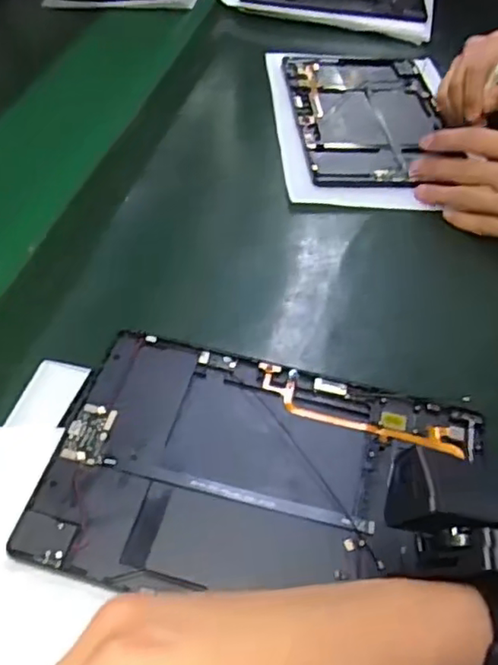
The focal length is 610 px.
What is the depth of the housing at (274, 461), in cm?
33.8
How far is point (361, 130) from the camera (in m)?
0.618
